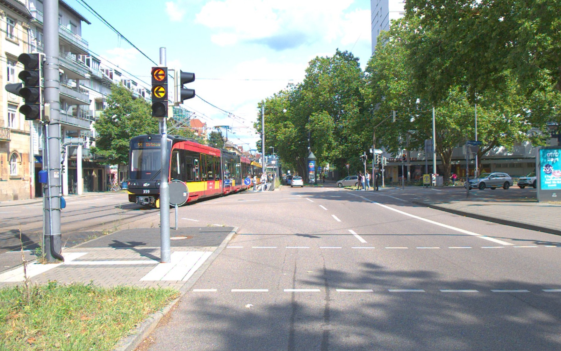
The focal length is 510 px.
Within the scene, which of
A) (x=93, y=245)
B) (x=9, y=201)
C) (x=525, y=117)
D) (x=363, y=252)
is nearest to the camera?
(x=363, y=252)

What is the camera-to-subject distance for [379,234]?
13.3 meters

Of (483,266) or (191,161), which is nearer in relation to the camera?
(483,266)

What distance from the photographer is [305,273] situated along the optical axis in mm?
7897

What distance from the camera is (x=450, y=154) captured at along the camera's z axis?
223 feet

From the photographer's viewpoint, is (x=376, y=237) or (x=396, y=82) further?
(x=396, y=82)

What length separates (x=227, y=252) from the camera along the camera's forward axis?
10038 millimetres

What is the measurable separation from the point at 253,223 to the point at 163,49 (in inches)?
333

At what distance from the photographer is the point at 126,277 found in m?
7.59

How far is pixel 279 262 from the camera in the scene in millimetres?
8902

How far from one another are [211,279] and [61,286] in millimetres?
1988

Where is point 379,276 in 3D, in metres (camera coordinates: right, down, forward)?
(1.46, 1.43, 7.59)

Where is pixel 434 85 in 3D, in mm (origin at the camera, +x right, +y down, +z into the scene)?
(10457, -5789, 34641)

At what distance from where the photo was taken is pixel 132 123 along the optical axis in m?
66.3

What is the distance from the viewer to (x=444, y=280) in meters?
7.46

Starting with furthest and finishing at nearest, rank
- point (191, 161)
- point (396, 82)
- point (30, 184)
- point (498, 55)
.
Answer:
point (396, 82)
point (30, 184)
point (191, 161)
point (498, 55)

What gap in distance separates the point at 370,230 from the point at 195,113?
37056mm

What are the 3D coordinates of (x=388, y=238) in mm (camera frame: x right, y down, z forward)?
(2556, 1423, 12109)

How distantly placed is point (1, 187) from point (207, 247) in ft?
121

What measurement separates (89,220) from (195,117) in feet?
107

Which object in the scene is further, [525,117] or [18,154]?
[525,117]

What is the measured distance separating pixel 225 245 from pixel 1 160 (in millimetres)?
37076

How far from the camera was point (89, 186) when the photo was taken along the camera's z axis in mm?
71230
